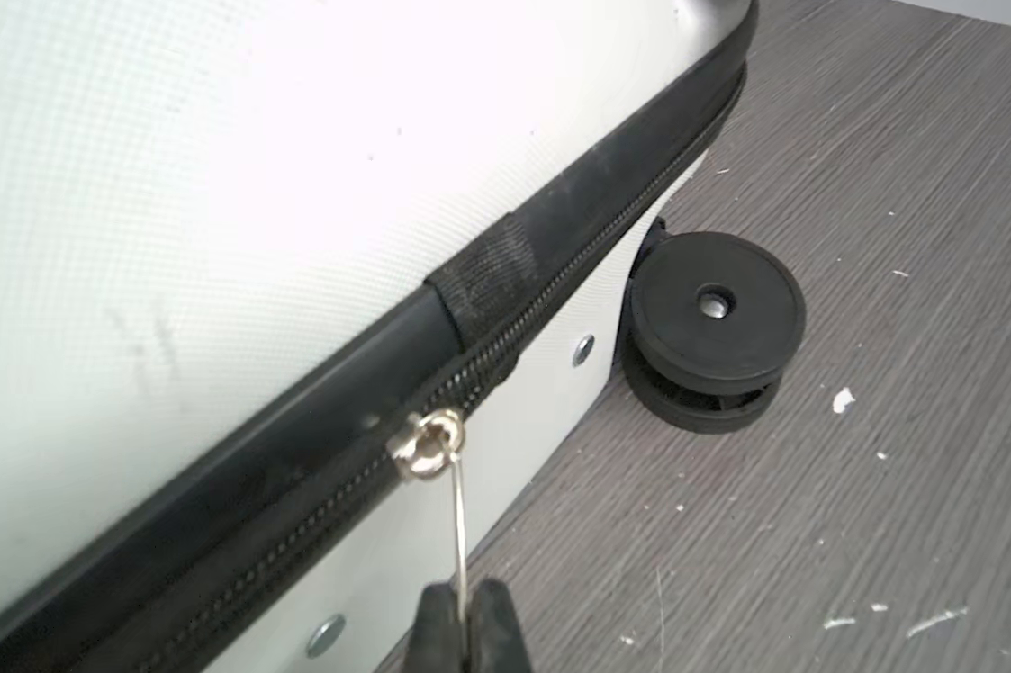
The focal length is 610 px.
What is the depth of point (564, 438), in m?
0.224
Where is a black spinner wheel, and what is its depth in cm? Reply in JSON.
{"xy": [712, 294], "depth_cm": 21.3}
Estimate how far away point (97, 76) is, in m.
0.062
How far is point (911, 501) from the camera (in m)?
0.200
